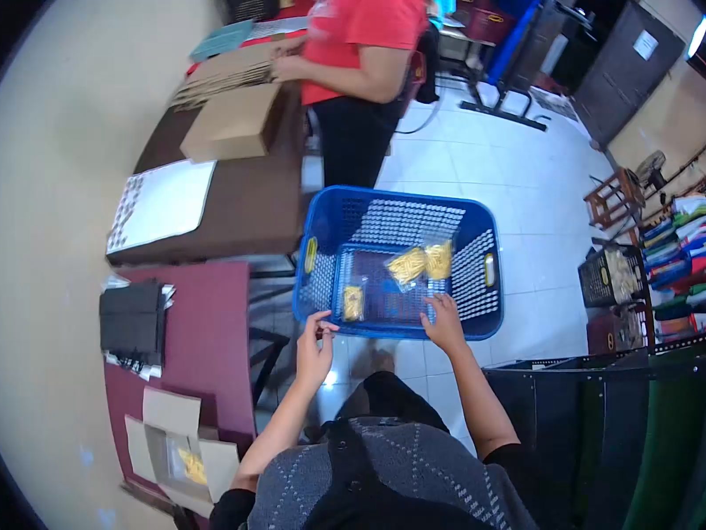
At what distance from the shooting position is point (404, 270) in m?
0.964

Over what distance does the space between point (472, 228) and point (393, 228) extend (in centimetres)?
28.1

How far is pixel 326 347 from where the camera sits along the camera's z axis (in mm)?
462

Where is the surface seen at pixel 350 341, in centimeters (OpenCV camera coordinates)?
(-1.7, 40.9, 140.6)

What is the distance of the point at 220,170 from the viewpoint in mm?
777

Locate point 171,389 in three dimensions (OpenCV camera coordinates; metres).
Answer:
(-0.539, 0.354, 0.597)

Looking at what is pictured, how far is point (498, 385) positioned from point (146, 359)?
1.336 metres

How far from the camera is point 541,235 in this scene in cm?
170.4

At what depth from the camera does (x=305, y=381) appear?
0.431 metres

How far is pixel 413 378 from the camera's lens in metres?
1.280

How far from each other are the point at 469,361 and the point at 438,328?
0.100 m

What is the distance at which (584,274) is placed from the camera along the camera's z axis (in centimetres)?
142.4

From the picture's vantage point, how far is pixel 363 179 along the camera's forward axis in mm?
1124

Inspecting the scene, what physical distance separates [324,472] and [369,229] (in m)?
0.838

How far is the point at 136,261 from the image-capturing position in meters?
0.665

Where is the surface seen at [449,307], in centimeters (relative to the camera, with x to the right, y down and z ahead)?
(21.6, 9.5, 57.3)
